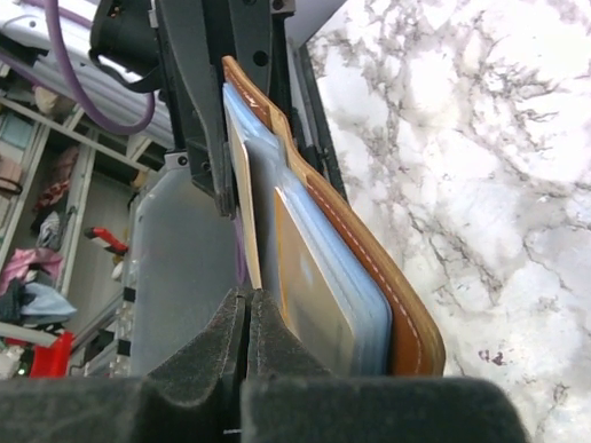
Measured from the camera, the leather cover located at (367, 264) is 11.4 cm away.
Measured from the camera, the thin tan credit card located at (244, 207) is 19.1 cm away.
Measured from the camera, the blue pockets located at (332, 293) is 11.3 cm away.
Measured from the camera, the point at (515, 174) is 39.1 cm away.
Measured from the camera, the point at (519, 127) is 40.7 cm away.
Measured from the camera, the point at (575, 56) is 39.3 cm away.
